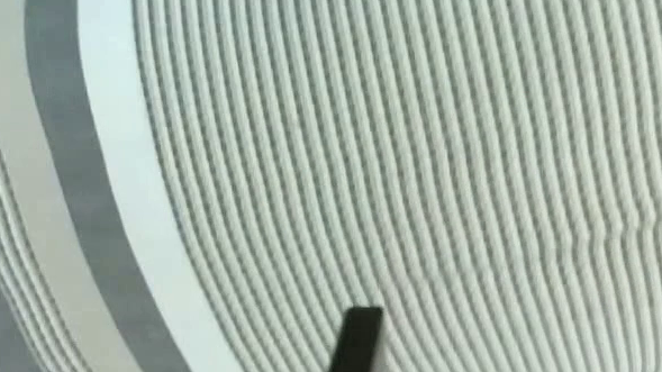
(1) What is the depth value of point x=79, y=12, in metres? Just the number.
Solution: 0.370
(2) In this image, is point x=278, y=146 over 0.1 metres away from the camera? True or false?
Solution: True.
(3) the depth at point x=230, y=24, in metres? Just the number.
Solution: 0.355
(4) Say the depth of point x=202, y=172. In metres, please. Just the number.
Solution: 0.365
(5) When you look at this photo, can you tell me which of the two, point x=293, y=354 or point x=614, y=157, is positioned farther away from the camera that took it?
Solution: point x=293, y=354
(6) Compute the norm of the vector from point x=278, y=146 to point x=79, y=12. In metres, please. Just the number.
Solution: 0.100
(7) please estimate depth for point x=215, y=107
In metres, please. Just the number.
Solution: 0.357
